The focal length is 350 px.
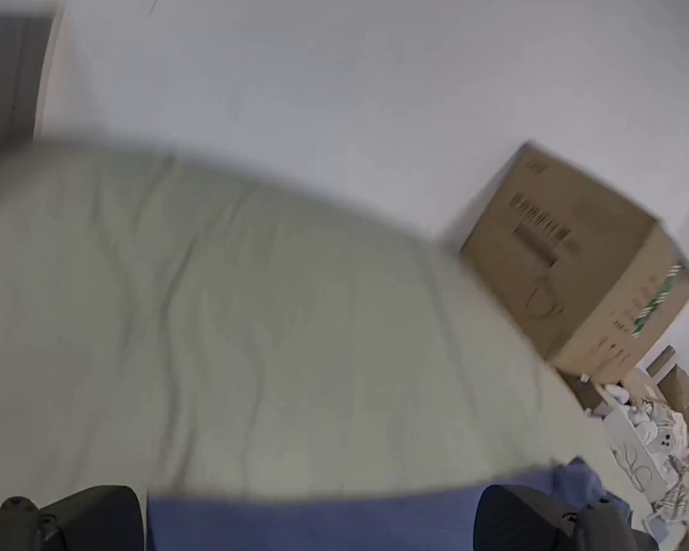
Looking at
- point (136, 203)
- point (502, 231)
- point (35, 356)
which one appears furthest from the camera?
point (502, 231)

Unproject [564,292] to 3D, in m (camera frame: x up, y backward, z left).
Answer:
(-0.026, -0.865, -0.620)

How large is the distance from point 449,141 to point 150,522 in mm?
1194

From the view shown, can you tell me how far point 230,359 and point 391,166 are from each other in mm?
877

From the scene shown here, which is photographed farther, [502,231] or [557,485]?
[502,231]

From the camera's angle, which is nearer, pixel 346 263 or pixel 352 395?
pixel 352 395

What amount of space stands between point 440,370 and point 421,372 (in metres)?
0.053

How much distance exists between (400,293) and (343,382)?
1.174 feet

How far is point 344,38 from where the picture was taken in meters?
0.853

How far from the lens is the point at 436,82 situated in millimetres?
966

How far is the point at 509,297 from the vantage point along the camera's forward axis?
3.461 ft

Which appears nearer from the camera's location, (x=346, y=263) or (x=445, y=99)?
(x=346, y=263)

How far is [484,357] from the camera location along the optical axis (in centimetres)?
69.9

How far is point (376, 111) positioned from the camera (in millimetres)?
989

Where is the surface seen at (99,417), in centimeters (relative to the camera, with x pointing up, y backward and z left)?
(-12.7, -25.5, 23.1)

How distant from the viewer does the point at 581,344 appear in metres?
0.787

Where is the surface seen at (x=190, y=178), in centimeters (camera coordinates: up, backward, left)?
(26.5, -83.5, 39.0)

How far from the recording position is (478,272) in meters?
1.223

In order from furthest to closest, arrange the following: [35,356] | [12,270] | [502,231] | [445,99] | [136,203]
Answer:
[502,231] → [445,99] → [136,203] → [12,270] → [35,356]

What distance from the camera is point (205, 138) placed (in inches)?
36.28

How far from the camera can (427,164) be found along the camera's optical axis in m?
1.107

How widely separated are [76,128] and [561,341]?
1508 mm

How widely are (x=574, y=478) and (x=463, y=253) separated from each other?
96.2 centimetres
